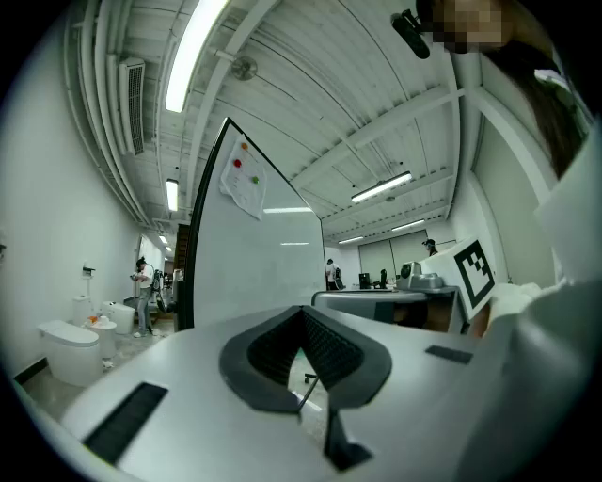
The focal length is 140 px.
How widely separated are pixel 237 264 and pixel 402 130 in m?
2.396

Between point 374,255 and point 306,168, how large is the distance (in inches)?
143.09

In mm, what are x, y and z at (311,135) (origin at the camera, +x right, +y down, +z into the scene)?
(140, -1362, 1605)

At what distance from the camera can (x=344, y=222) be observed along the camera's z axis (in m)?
4.115

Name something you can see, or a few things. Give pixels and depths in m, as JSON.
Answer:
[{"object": "whiteboard", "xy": [255, 274], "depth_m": 0.469}]

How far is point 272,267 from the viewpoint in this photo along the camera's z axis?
1.854 feet

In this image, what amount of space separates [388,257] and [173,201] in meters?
5.780

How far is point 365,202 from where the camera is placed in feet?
10.392

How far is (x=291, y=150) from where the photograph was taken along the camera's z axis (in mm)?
1844

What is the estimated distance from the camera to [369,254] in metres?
4.484

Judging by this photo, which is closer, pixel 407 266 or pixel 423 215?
pixel 407 266

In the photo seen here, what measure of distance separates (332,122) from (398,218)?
3545mm

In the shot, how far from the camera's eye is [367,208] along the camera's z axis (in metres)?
3.392

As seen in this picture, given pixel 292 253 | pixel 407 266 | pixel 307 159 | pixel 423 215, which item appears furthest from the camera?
pixel 423 215

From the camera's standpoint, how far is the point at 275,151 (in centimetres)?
183.6

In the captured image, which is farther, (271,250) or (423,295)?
(271,250)

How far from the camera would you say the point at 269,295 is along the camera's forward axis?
518 millimetres

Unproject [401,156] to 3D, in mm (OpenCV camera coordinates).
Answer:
(1624, -1345, 1833)
